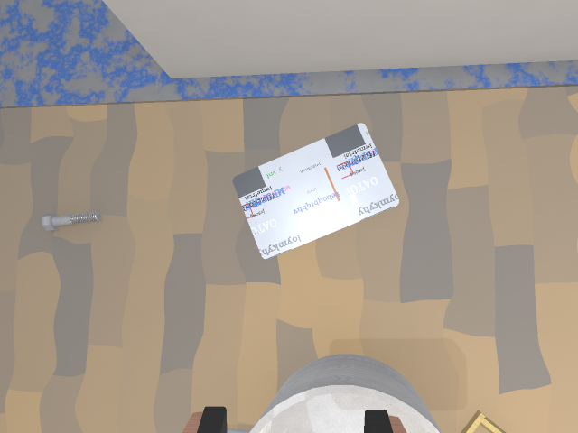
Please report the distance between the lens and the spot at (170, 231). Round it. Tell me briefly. Looks like 0.30m.
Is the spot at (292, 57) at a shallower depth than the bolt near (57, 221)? Nope
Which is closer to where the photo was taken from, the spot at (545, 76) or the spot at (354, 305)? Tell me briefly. Should be the spot at (354, 305).
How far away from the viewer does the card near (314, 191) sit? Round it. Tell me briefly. About 0.29m.
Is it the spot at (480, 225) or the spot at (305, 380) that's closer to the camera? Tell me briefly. The spot at (305, 380), it seems.
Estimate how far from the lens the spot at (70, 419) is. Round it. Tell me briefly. Somewhere near 0.29m.
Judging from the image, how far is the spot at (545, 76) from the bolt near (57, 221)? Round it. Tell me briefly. Best guess: 0.93m.
